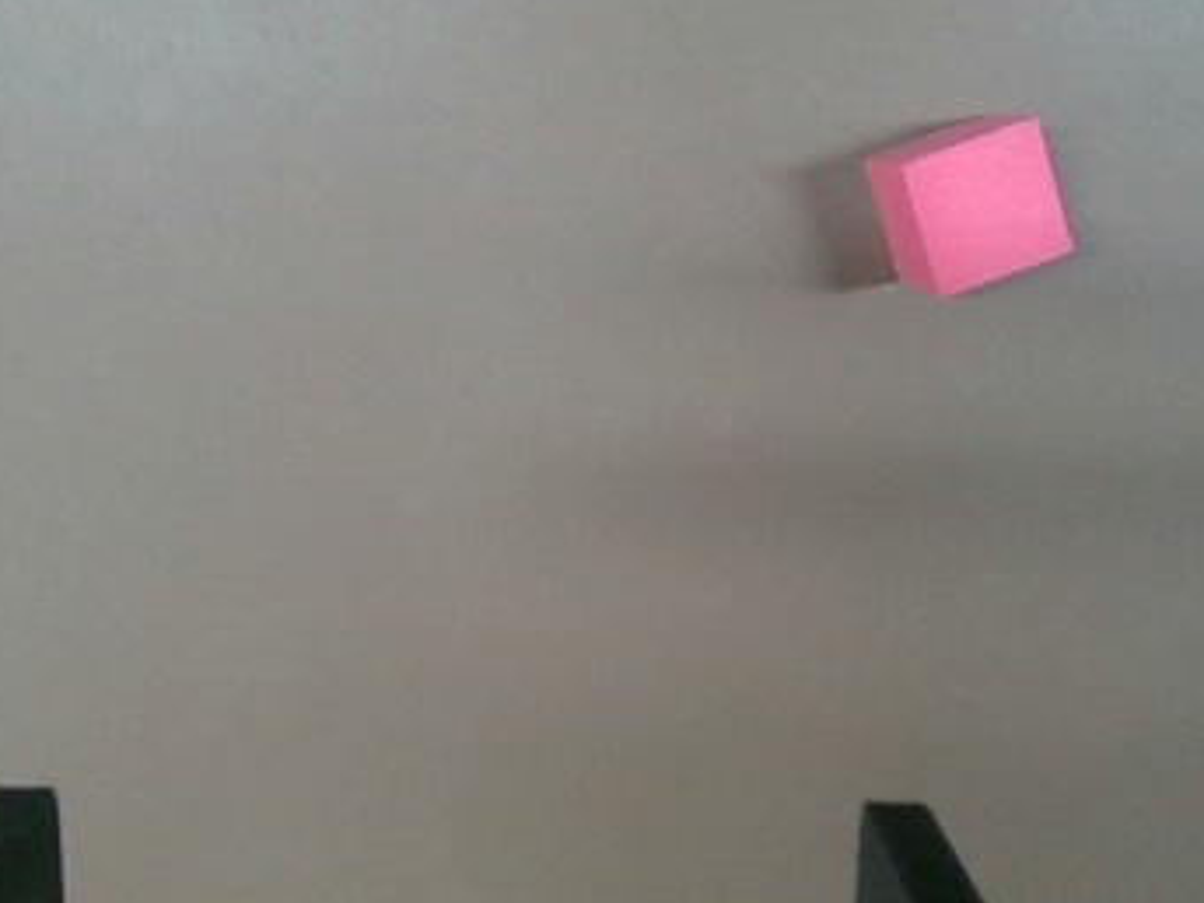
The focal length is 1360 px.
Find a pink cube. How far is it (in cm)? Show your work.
Pixel: (967, 194)
Opposite edges: (945, 131), (994, 277)
Span in pixels = √((994 - 945)² + (277 - 131)²) = 154 px
Physical span ≈ 6.4 cm
Distance = focal length · physical span / span in pixels = 1360 · 6.4 / 154 = 56.5 cm
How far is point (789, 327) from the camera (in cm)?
62.9
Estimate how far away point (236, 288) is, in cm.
62.0
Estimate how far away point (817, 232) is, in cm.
62.1
